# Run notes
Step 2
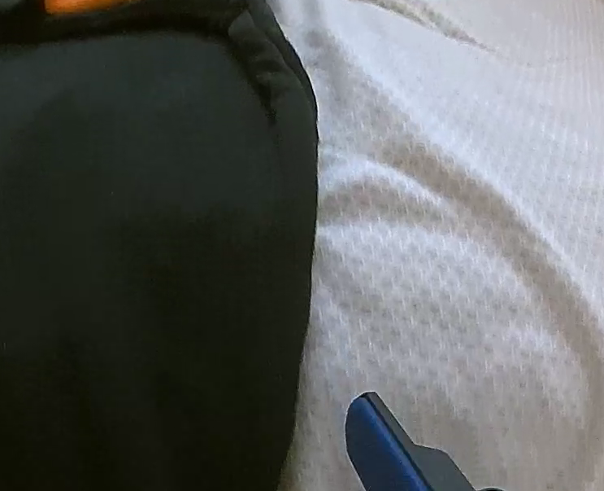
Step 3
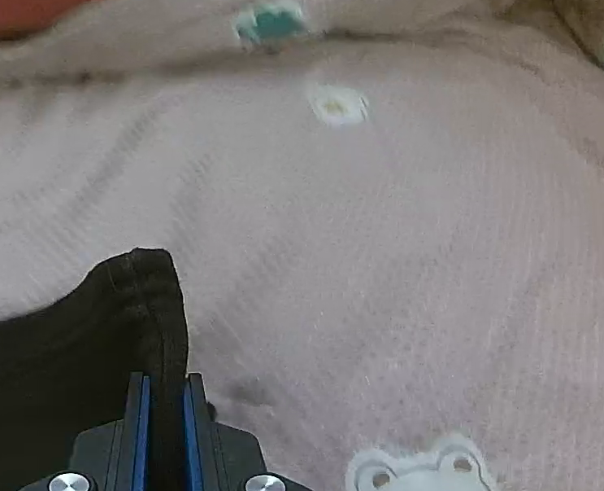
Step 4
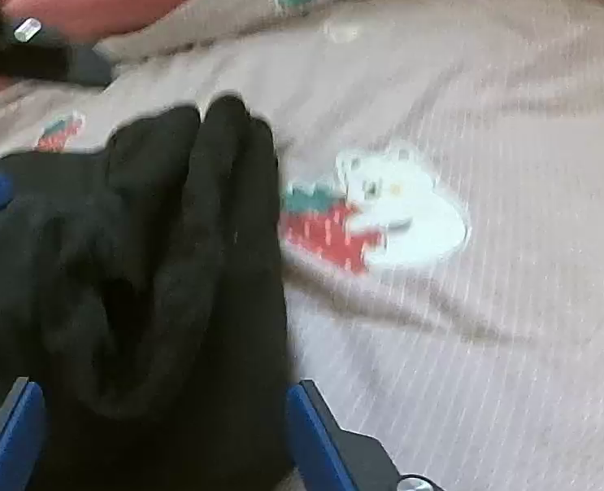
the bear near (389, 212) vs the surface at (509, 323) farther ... the bear near (389, 212)
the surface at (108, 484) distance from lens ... 5.4 inches
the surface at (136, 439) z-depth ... 5.5 inches
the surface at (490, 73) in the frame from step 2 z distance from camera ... 8.2 inches
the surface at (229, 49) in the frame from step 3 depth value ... 10.5 inches
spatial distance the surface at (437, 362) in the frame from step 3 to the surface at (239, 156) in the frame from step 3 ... 5.0 inches
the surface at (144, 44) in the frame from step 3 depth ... 10.3 inches
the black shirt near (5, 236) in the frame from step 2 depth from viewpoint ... 4.9 inches
